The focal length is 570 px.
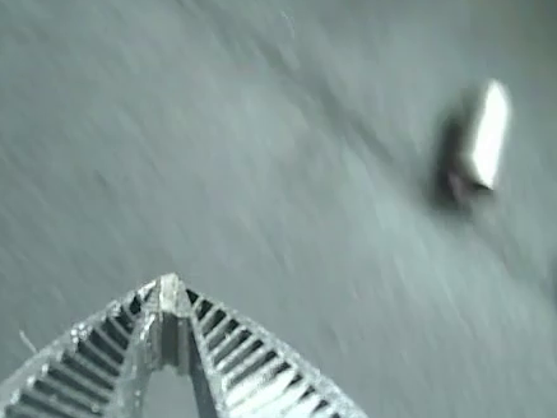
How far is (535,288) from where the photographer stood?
0.614 ft

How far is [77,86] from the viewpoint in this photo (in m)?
0.178

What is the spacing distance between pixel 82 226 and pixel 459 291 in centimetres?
11.4

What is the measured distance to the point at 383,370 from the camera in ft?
0.543

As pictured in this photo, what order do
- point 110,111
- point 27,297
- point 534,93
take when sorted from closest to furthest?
point 27,297, point 110,111, point 534,93

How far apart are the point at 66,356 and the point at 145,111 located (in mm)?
101

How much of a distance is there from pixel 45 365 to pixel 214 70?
123 millimetres

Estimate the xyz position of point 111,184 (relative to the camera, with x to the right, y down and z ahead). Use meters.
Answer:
(-0.050, -0.007, 0.168)

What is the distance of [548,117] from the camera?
0.706 ft

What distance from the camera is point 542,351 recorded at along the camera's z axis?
180mm

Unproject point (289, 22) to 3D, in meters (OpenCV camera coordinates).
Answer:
(0.004, -0.066, 0.206)

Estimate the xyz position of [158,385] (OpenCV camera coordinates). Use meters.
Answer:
(-0.031, 0.046, 0.149)

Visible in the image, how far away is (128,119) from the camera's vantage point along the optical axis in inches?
6.98

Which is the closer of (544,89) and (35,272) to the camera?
(35,272)

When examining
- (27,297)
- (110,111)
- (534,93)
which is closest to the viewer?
(27,297)

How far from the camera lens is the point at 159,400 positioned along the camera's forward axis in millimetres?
148

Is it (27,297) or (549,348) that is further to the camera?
(549,348)

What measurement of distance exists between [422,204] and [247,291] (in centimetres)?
6.5

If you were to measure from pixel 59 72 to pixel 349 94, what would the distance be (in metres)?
0.096

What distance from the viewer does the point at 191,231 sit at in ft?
0.550

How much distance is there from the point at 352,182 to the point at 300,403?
0.104 m

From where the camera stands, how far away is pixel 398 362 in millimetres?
167
